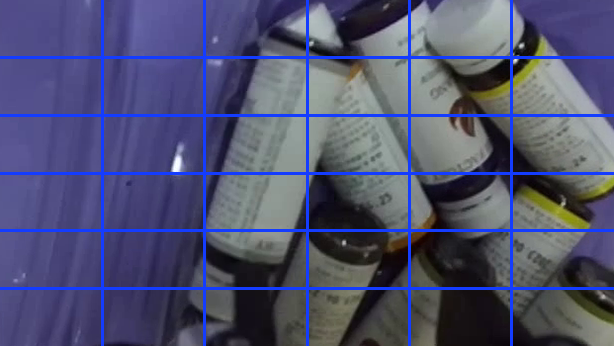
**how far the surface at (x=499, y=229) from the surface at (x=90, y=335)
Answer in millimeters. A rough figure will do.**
140 mm

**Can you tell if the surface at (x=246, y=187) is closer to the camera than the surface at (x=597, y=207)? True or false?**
True

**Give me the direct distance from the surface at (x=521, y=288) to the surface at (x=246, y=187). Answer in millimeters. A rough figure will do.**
92 mm

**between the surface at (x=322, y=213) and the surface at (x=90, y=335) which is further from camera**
The surface at (x=90, y=335)

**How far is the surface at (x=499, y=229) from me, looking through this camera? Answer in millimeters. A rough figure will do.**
233 mm

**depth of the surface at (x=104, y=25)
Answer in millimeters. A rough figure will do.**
218 mm

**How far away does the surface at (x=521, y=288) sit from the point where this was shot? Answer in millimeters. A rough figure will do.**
229 mm

